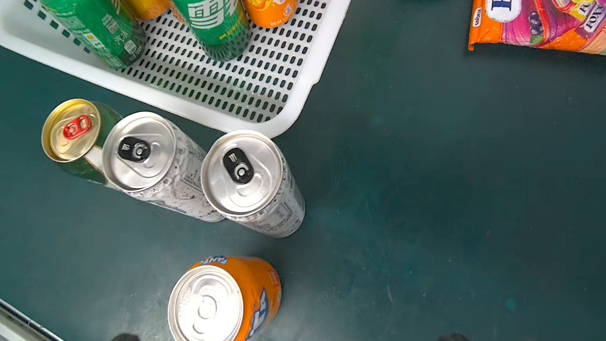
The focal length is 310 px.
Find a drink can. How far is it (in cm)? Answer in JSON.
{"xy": [226, 296], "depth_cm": 21.0}
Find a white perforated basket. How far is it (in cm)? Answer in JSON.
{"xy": [250, 91], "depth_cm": 37.9}
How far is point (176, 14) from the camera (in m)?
0.409
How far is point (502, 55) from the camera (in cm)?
35.1
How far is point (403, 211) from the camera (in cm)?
32.3
